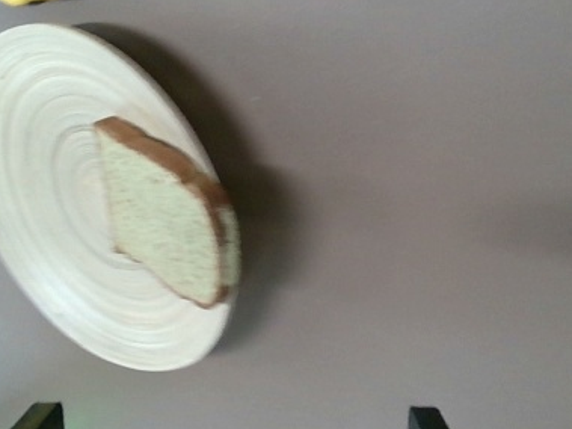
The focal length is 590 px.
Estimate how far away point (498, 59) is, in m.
0.301
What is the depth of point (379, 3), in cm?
32.1
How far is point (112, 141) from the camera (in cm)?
40.2
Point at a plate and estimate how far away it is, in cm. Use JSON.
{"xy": [43, 82], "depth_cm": 43.2}
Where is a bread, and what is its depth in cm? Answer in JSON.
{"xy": [171, 212], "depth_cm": 39.3}
